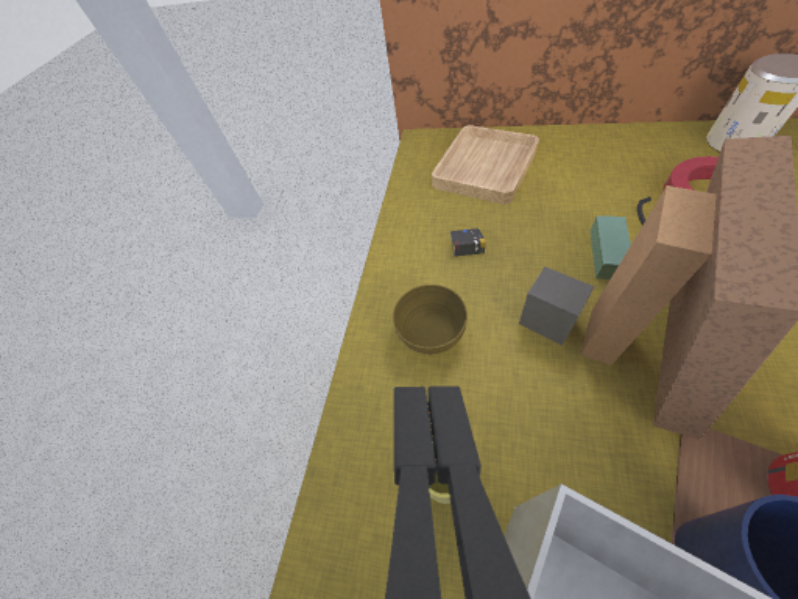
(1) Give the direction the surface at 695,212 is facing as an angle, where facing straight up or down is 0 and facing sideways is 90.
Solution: roughly 0 deg
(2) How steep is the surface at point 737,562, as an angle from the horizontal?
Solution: roughly 84 deg
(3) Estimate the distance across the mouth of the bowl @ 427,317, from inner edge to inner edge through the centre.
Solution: roughly 3.2 in
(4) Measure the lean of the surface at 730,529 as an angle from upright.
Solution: roughly 6 deg
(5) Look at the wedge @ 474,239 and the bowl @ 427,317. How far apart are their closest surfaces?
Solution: roughly 3.3 in
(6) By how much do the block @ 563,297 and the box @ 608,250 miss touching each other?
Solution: roughly 2.6 in
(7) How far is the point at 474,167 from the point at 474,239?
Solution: roughly 6.8 in
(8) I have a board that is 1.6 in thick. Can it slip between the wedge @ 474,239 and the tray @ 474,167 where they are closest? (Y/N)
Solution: Y
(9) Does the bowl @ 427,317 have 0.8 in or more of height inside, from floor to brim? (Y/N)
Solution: Y
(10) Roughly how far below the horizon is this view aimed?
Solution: roughly 55 deg
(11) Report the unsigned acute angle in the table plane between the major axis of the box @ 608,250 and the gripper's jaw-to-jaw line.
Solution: roughly 77 deg
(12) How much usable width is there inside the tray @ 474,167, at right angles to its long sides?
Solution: roughly 4.9 in
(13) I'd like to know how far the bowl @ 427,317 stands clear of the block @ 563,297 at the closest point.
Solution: roughly 2.5 in
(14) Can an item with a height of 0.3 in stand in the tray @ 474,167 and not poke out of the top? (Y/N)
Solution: Y
